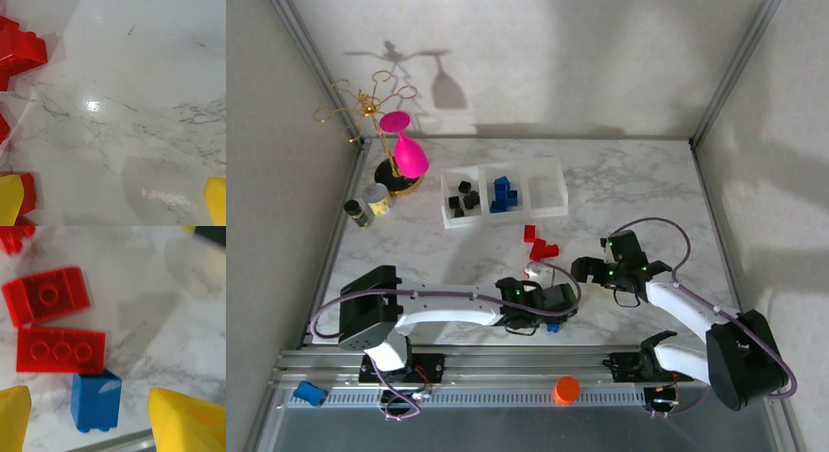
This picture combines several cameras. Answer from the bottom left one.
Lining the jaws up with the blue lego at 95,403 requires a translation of 0.4cm to the right and 3.4cm down.
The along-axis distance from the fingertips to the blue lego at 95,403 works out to 2.5cm.
